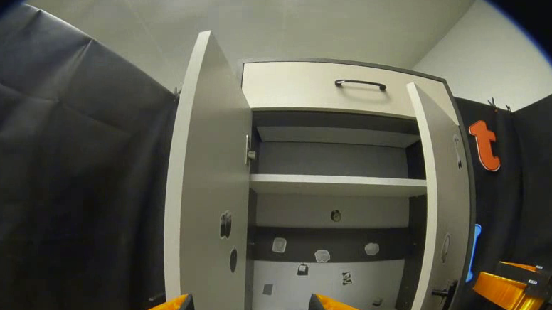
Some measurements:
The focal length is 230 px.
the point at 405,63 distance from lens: 78 inches
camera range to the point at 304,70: 19 inches
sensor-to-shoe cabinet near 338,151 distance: 27 inches
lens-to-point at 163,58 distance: 70 inches
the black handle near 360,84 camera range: 18 inches
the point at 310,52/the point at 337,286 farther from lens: the point at 310,52
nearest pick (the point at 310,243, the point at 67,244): the point at 67,244
